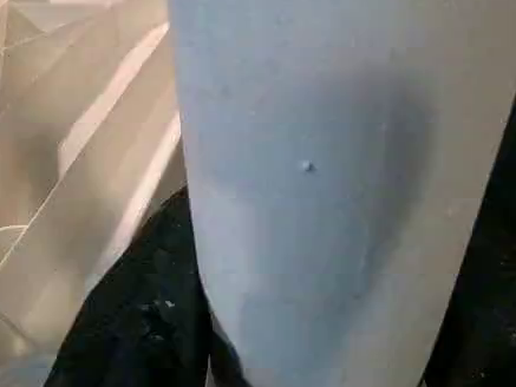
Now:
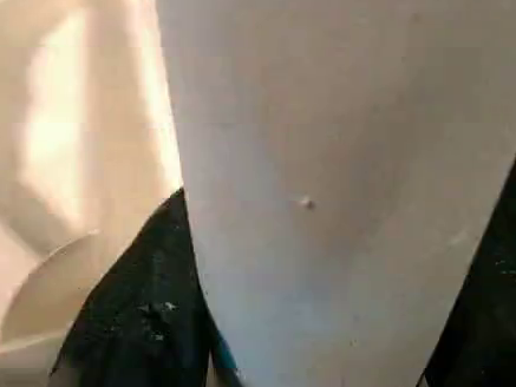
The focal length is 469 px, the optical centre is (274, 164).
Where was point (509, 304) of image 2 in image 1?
on the gripper
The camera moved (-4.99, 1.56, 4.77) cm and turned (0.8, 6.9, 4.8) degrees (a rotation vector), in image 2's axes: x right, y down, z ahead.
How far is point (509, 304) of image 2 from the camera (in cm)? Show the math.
In image 1: it moves with the camera, so can't triangulate
Depth by eye ≈ 6.5 cm
